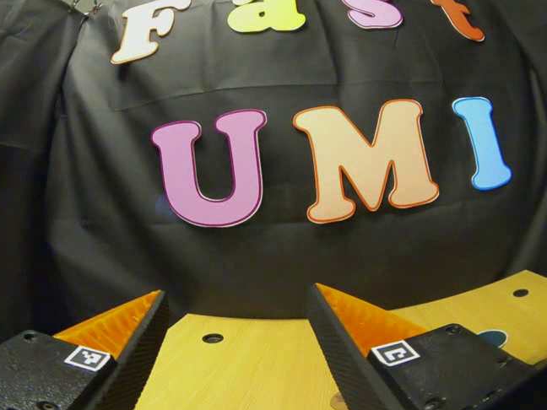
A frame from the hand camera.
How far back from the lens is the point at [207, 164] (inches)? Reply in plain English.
24.4 inches, roughly.
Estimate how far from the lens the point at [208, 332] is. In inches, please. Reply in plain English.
About 24.0 inches.
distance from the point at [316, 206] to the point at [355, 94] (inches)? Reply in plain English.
My estimate is 13.1 inches.
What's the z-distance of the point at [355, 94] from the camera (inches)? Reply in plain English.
About 23.9 inches from the camera.
